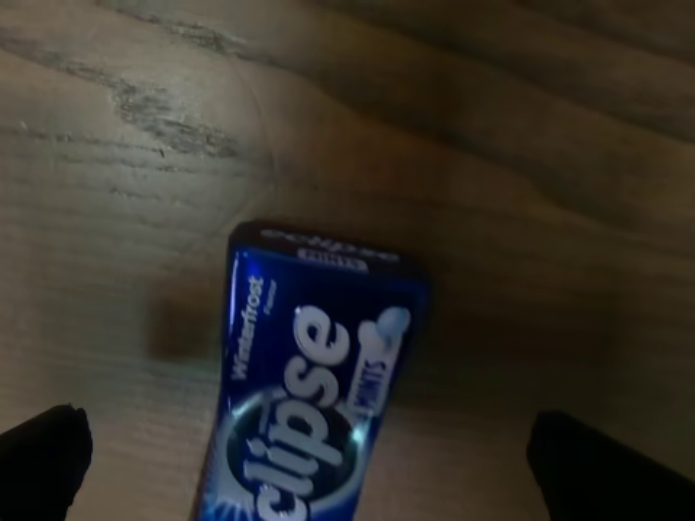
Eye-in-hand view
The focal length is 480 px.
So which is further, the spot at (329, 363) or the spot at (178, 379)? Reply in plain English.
Ranking the spot at (329, 363) and the spot at (178, 379) by depth, the farther comes out as the spot at (178, 379).

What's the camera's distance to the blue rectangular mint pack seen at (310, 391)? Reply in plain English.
Measured from the camera, the blue rectangular mint pack seen at (310, 391) is 9.3cm away.

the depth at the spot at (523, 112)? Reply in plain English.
The range from the camera to the spot at (523, 112) is 10.4cm.

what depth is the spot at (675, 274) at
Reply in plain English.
Seen from the camera, the spot at (675, 274) lies at a depth of 11.6cm.

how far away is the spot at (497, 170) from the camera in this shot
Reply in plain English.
The depth of the spot at (497, 170) is 10.7cm.

